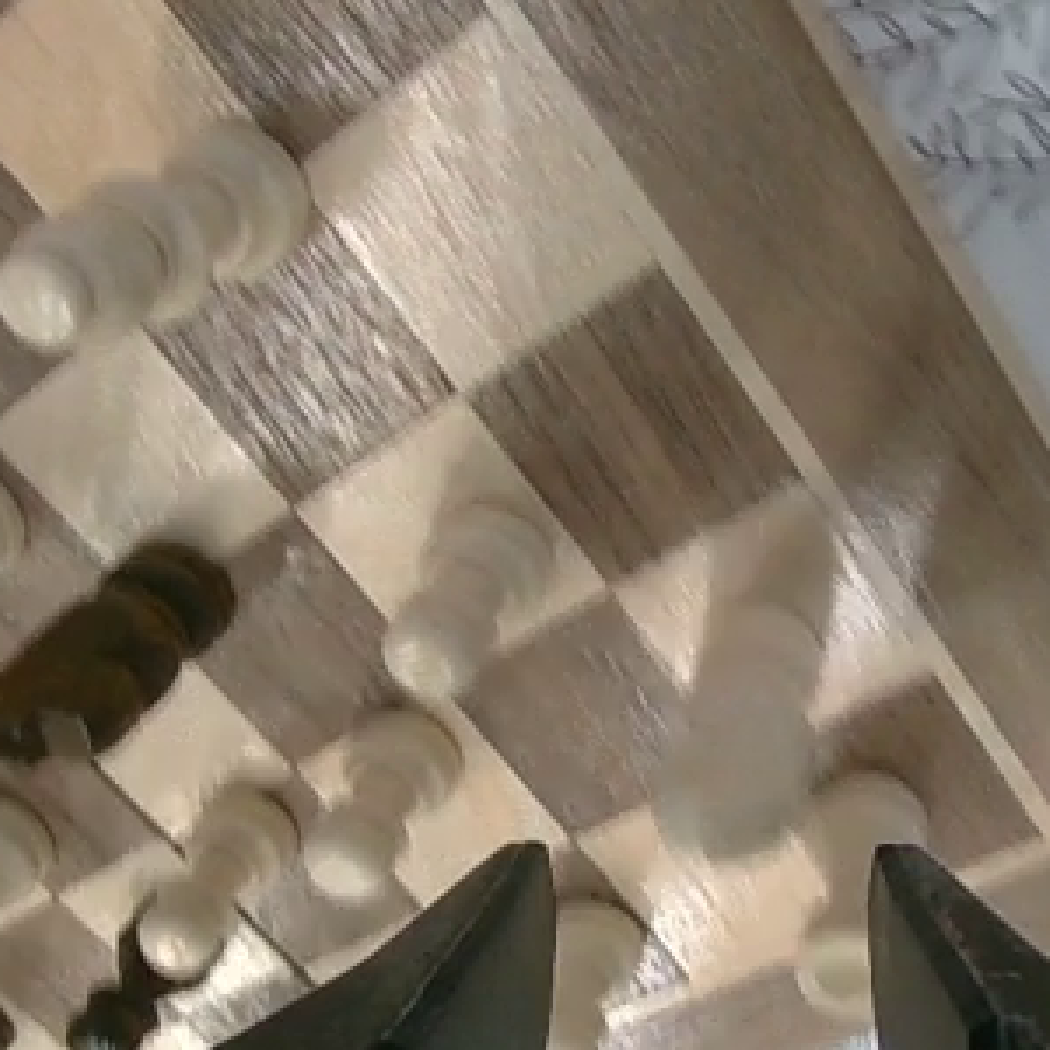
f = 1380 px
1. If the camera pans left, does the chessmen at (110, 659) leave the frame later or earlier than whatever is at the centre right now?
later
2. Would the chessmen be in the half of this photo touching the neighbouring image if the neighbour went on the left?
yes
